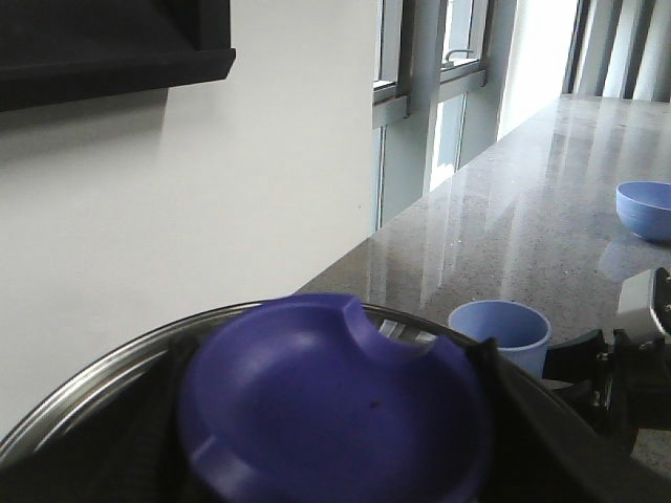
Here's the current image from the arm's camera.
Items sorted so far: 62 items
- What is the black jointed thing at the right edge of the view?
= A robotic gripper
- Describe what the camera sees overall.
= A large, blurry purple-blue object sits close to the camera in front of a dark, round-edged item. Behind it is a tilted view of a grey speckled surface with two light blue containers, next to a plain white panel. Part of a black jointed device reaches in from the right side.
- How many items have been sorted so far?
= So far, 62 items have been sorted.
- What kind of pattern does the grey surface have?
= Fine speckles
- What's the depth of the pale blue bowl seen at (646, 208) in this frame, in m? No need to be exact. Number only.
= 0.81
